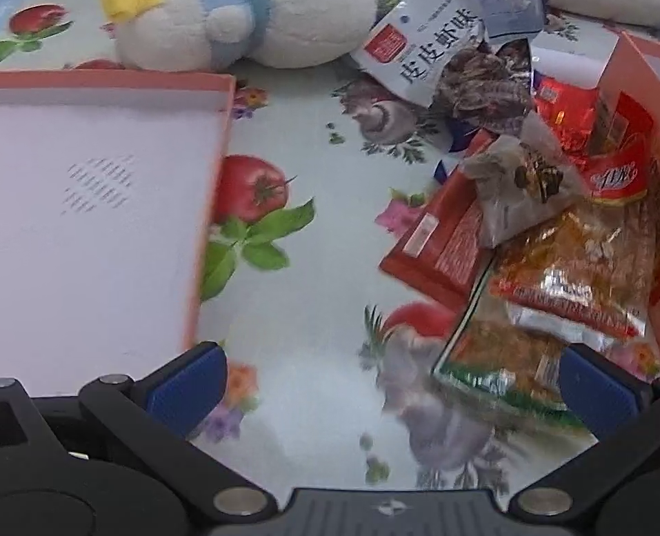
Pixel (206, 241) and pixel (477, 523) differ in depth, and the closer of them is pixel (477, 523).
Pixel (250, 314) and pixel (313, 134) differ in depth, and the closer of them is pixel (250, 314).
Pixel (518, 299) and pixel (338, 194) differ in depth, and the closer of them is pixel (518, 299).
